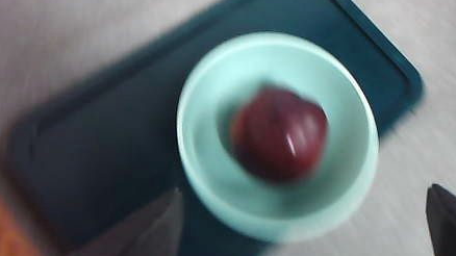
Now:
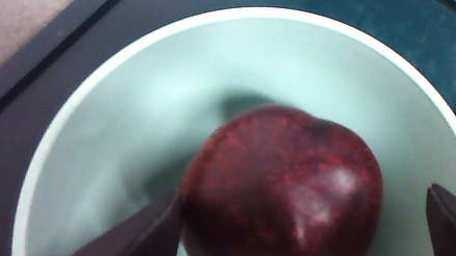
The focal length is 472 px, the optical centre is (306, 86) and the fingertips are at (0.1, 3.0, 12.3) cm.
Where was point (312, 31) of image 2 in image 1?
[313, 56]
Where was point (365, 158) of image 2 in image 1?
[322, 118]
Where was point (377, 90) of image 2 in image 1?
[337, 89]
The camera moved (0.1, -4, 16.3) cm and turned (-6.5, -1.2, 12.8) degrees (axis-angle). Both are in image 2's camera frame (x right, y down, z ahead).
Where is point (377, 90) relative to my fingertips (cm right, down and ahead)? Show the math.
In image 1: (337, 89)
Lens distortion: small
Corrected for the turn = (337, 89) rotated by (6.5, 1.2, -12.8) degrees = (341, 28)
Disparity in y = 28 - 90 = -62 px
Pixels from centre = 28 - 86 = -58 px
Depth = (focal length · move down - pixels from centre · move ahead) / disparity = (472 · (-4) - (-58) · 16.3) / (-62) = (-1888 - (-945.4)) / (-62) = -942.6 / (-62) = 15.2 cm
Right of the camera = (x - centre x) · depth / focal length = (377 - 306) · 15.2 / 472 = 2.3 cm
Down from the camera = (y - centre y) · depth / focal length = (90 - 86) · 15.2 / 472 = 0.1 cm
From the fingertips = (right, down, depth) - fingertips = (2.3, 0.1, 15.2) - (0.1, 3.0, 12.3) = (2.2, -2.9, 2.9) cm
Is that point where the fingertips would close? no
